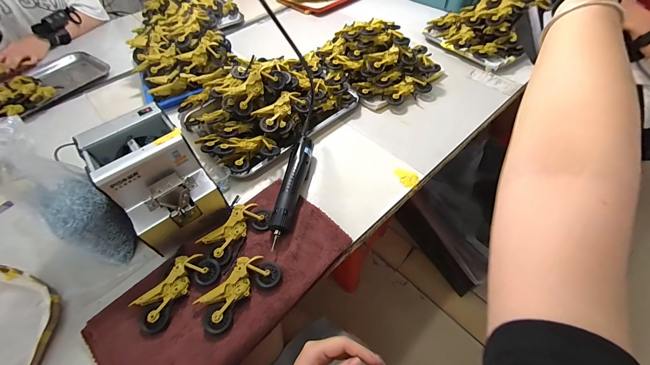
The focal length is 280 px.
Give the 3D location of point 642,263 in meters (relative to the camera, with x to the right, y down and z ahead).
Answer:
(1.698, 0.431, 1.478)

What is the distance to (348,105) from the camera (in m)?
0.633

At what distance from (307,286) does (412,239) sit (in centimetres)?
93.7

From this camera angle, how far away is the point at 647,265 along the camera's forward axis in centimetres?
146.0

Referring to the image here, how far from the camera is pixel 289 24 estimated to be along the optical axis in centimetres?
91.1

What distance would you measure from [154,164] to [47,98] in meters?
0.529

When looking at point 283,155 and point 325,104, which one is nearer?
point 283,155

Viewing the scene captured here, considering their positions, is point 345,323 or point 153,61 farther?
point 345,323

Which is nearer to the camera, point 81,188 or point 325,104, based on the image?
point 81,188

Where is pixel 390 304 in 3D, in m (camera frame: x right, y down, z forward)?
(0.269, 0.504, 1.136)

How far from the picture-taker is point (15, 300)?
40.4 cm

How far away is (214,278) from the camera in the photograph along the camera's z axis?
1.333ft

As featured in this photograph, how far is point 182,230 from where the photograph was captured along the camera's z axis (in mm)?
430

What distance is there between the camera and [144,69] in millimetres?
666

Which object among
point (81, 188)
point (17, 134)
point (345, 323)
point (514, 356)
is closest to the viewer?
point (514, 356)

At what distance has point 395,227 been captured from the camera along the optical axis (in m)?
1.246

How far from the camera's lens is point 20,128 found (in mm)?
337

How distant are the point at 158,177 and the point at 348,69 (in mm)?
465

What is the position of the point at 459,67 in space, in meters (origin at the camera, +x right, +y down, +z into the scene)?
(0.347, -0.296, 0.712)

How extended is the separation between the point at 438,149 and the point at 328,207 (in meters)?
0.431

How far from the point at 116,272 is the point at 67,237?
8.3 cm

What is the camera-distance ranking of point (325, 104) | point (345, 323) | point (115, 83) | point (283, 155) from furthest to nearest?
point (345, 323) → point (115, 83) → point (325, 104) → point (283, 155)

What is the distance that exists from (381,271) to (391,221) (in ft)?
0.730
